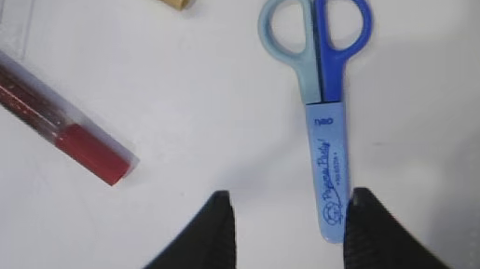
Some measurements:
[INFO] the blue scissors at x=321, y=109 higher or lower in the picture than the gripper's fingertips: higher
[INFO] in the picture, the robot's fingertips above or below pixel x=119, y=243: above
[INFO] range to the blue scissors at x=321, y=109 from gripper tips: 3.8 in
